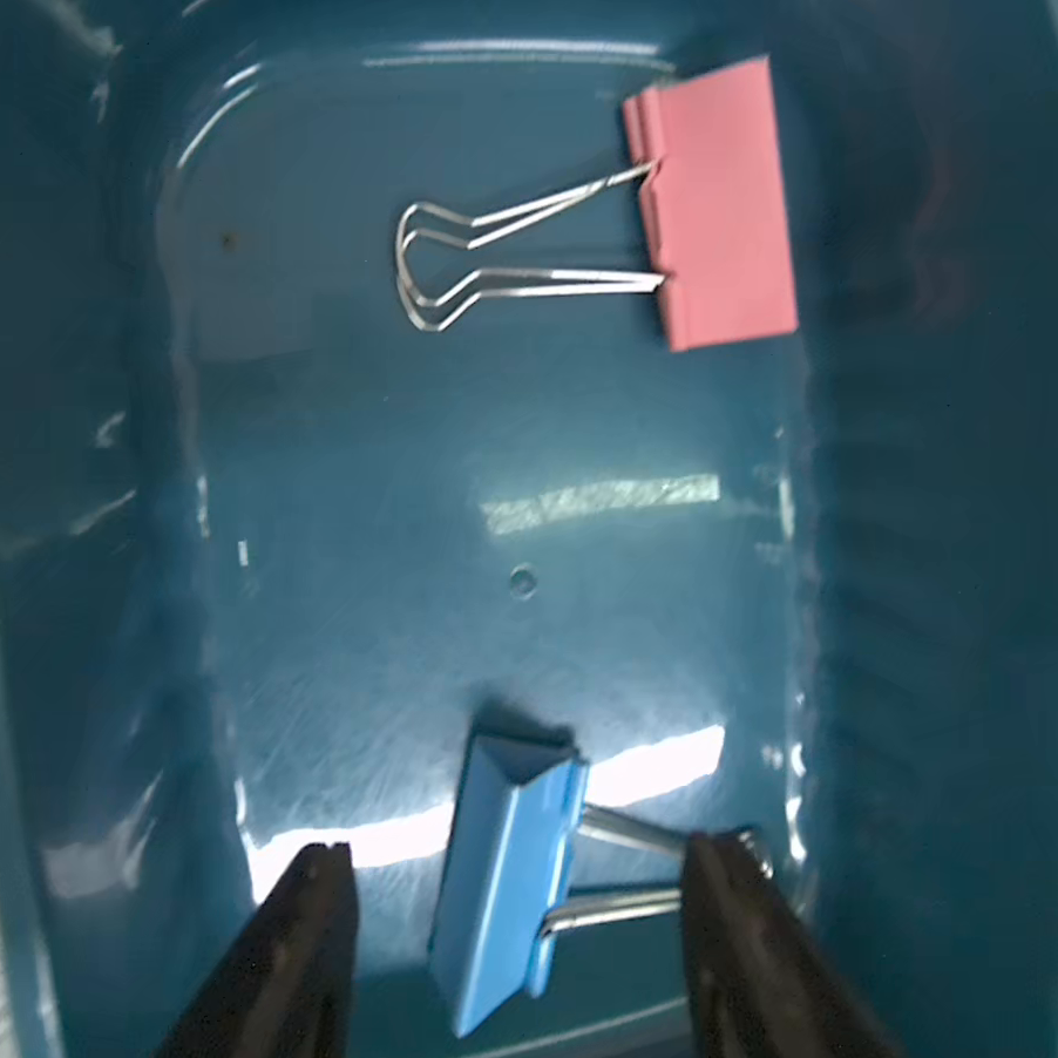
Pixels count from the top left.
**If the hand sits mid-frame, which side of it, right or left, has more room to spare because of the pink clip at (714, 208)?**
Left.

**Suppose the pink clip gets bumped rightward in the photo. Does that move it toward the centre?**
No.

